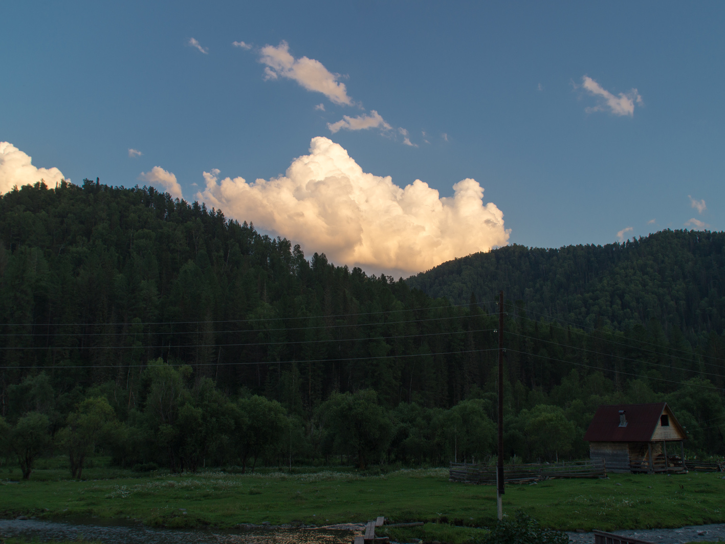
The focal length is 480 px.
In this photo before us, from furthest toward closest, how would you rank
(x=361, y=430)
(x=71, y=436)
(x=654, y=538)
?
(x=361, y=430) → (x=71, y=436) → (x=654, y=538)

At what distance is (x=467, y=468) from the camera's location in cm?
4805

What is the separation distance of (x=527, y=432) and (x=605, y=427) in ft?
57.2

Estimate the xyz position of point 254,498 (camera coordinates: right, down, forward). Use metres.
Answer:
(-8.85, 18.65, 39.13)

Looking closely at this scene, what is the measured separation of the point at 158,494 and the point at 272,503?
11.9m

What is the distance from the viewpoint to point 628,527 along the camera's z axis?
91.2ft

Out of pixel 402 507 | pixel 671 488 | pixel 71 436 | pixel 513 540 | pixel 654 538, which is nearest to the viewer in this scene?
pixel 513 540

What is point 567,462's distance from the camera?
58.3 meters

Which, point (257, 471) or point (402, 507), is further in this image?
point (257, 471)

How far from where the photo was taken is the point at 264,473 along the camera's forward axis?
2533 inches

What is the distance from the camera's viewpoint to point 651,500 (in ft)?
110

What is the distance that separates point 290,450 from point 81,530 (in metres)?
47.0

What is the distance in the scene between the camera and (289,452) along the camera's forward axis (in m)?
78.2

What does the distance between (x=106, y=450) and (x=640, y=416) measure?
248 ft

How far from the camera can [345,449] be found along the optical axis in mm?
71015

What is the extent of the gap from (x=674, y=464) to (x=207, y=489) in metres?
50.2

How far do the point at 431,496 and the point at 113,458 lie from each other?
57.1 metres

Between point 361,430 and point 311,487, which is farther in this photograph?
point 361,430

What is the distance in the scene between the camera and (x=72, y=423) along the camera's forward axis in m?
62.3

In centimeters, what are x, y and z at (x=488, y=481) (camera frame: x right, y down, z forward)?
(1236, 2058, 4653)

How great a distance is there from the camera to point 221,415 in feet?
222

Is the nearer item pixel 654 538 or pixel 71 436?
pixel 654 538

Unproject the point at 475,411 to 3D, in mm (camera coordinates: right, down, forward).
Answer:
(17118, 21238, 72036)
